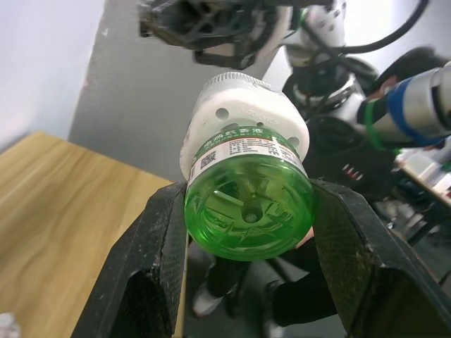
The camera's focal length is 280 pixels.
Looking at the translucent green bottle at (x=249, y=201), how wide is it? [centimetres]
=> 3.9 centimetres wide.
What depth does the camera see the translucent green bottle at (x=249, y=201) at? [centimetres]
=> Somewhere near 8.8 centimetres.
